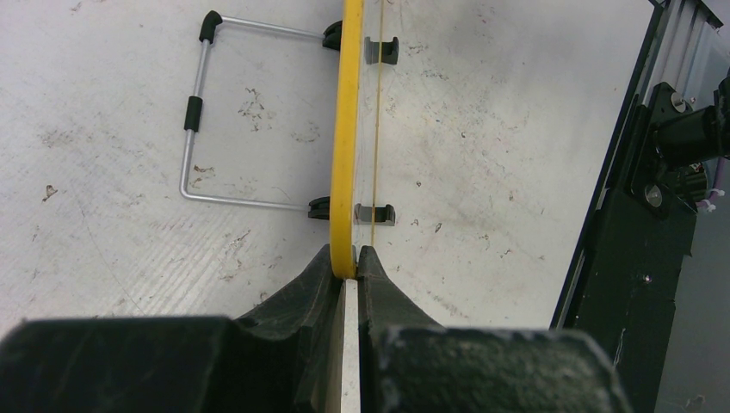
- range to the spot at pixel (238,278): 0.280 meters.
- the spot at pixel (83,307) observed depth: 0.244 meters.
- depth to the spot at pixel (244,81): 0.311 meters.
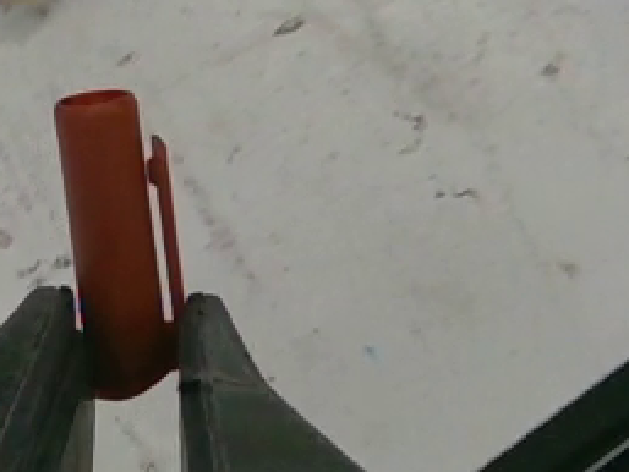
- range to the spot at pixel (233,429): 0.093 meters.
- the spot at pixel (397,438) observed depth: 0.349 meters.
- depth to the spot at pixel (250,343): 0.337 meters.
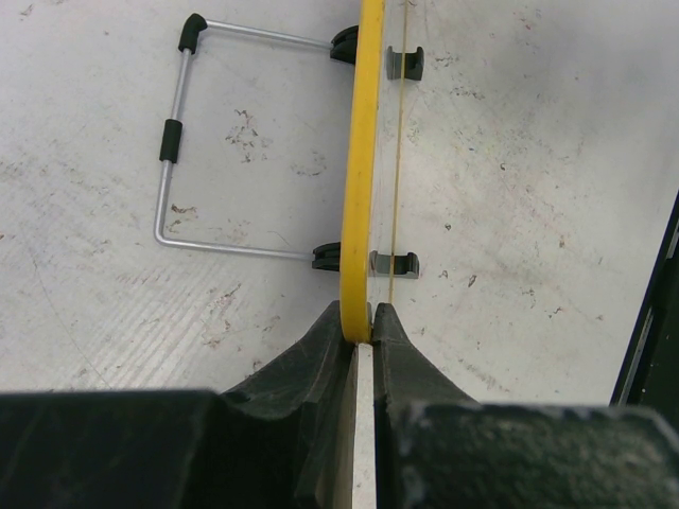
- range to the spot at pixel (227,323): 0.289 meters.
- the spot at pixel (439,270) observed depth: 0.334 meters.
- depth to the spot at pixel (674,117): 0.442 meters.
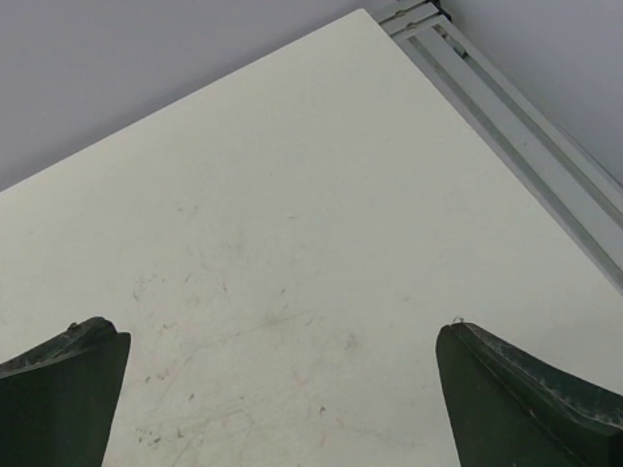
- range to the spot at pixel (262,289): 0.479 meters.
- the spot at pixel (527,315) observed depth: 0.405 meters.
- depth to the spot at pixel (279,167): 0.558 meters.
